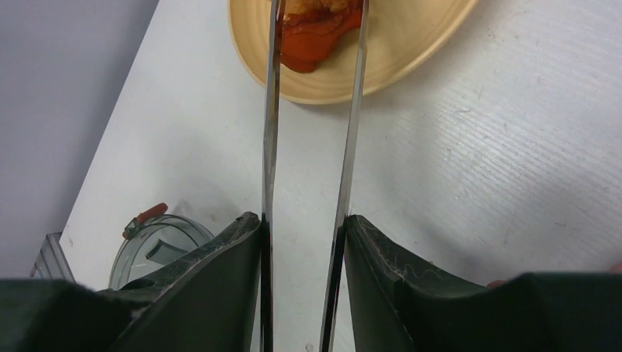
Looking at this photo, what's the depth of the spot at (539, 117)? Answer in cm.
17.4

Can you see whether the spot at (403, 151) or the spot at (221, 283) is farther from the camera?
spot at (403, 151)

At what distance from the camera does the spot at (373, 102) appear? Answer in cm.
22.7

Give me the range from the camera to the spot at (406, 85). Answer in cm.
21.4

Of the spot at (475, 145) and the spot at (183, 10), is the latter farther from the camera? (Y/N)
Y

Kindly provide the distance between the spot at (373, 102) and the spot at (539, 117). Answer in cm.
9.5

